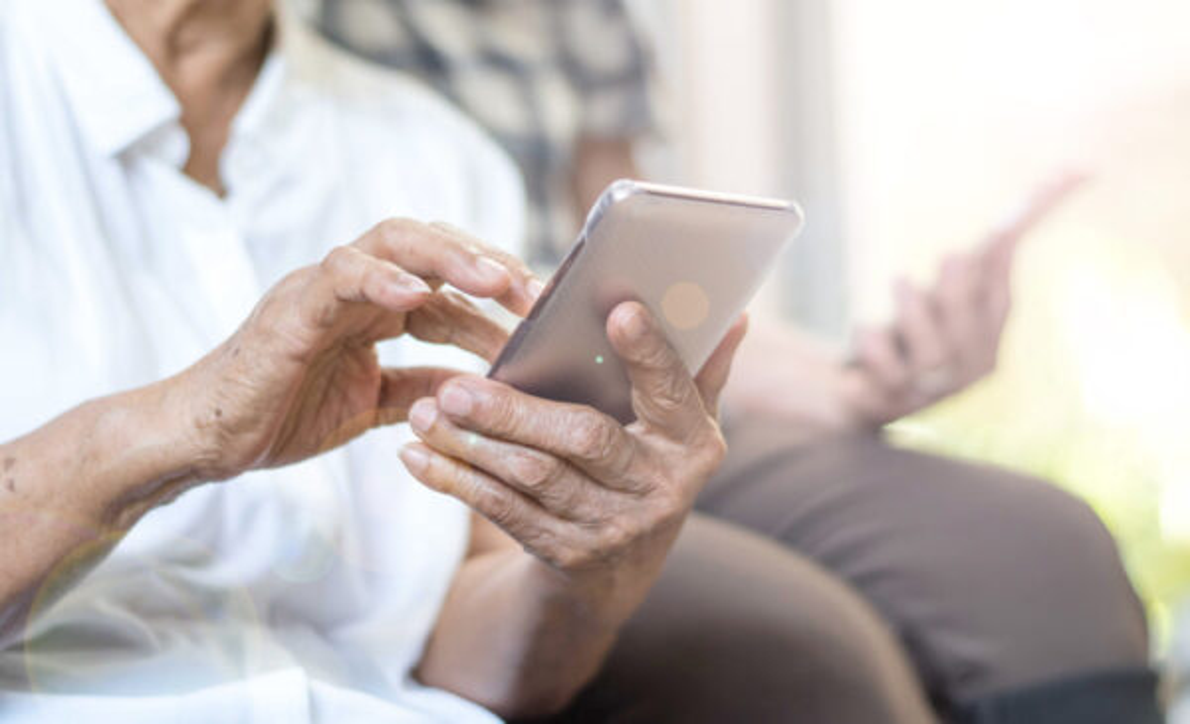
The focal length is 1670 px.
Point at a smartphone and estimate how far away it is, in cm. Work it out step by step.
Pixel: (651, 272)
Edge pixels: (496, 379), (782, 201)
Span in the image = √((782 - 496)² + (379 - 201)²) = 337 px
Actual span ≈ 11.5 cm
Distance from the camera = focal length × actual span / span in the image = 1670 × 11.5 / 337 = 57.0 cm
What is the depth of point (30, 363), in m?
0.63
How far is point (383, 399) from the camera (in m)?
0.65
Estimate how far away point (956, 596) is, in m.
0.80
